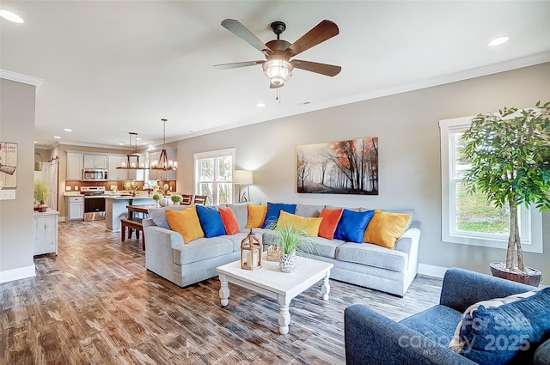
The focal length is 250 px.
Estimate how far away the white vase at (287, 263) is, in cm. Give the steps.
Endpoints: (288, 253), (288, 273)
Actual size ≈ 19.5 cm
Size in pixels = 273 − 253 = 20 px
Depth = focal length × actual size ÷ size in pixels = 250 × 19.5 ÷ 20 = 243.8 cm
